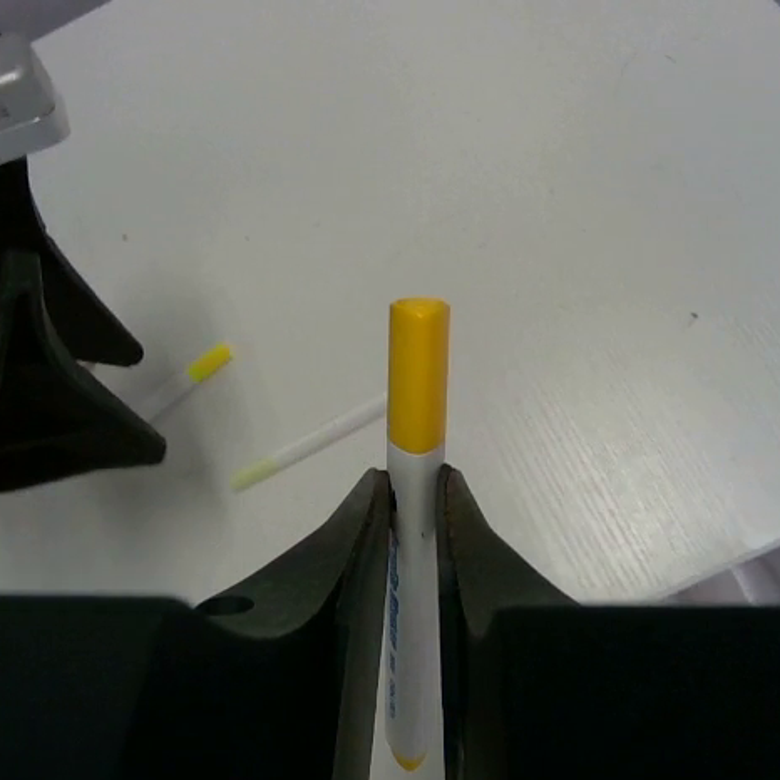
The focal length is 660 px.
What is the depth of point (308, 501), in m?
0.40
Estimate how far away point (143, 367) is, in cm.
45.4
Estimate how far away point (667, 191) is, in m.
0.42
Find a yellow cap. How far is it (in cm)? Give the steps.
Position in the image: (417, 377)
Opposite edges: (419, 298), (419, 454)
Size in the image = 454 - 298 = 156 px
True size ~ 3.3 cm
Distance = focal length * true size / size in the image = 660 * 3.3 / 156 = 14.0 cm
